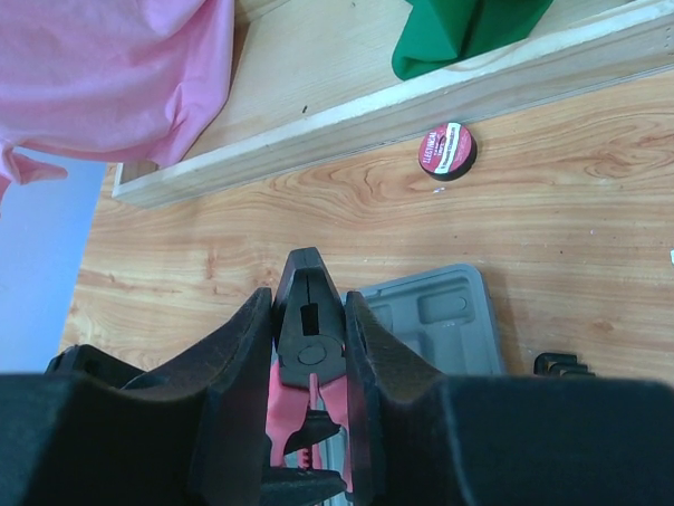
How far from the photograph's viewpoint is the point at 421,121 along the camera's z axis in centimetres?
33.2

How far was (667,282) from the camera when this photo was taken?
0.239 m

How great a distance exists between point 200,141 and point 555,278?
0.433 m

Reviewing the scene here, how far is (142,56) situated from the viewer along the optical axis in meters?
0.481

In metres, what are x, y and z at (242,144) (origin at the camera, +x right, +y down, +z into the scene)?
(-0.089, -0.102, 0.404)

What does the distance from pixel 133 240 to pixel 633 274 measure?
1.840ft

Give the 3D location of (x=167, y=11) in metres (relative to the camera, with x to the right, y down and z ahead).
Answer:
(-0.189, -0.270, 0.473)

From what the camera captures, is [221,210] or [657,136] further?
[221,210]

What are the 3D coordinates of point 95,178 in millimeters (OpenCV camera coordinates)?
(-406, -126, 715)

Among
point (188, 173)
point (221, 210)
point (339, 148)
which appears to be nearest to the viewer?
point (339, 148)

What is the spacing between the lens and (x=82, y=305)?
2.059ft

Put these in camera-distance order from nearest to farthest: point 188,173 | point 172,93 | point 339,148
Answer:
point 339,148
point 188,173
point 172,93

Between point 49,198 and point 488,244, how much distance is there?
2.203 feet

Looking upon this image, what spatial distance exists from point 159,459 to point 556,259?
0.274 m

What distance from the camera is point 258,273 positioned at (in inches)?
16.83

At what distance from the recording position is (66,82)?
0.431 m

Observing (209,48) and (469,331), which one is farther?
(209,48)

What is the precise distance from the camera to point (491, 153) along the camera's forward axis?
315 mm

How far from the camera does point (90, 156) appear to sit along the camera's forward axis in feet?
1.513

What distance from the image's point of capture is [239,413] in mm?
81

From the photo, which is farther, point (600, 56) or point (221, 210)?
point (221, 210)

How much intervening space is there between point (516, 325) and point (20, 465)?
0.936ft

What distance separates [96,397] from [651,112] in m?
0.324
